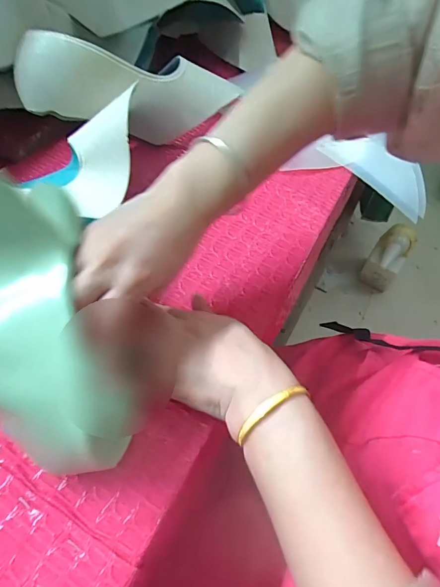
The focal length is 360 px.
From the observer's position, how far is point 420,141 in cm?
26.1

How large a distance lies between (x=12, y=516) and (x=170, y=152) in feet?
1.26

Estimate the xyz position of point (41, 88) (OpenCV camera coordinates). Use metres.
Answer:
(-0.191, -0.220, 0.386)

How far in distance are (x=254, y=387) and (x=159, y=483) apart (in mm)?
91

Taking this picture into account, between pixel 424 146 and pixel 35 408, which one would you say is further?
pixel 424 146

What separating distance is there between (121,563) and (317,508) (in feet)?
0.39

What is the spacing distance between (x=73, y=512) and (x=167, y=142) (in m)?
0.39

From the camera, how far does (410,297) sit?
4.205ft

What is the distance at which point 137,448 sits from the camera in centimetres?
24.7

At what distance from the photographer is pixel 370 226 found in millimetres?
1423

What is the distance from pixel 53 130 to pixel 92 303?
32.4 cm

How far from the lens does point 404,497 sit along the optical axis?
229 mm

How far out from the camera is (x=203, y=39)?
56.3 centimetres

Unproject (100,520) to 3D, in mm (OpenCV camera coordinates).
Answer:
(-74, 140, 222)

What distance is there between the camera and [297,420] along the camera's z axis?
204 mm

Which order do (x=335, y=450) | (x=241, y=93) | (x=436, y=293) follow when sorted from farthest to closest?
(x=436, y=293) > (x=241, y=93) > (x=335, y=450)

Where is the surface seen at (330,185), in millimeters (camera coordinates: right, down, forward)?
(125, -121, 407)

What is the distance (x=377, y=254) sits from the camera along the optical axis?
1183 mm

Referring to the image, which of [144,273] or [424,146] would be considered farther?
[424,146]

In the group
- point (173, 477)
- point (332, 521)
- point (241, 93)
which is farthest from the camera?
point (241, 93)

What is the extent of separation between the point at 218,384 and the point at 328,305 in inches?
43.87

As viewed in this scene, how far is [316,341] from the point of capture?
19.28 inches

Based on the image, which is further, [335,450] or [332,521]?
[335,450]
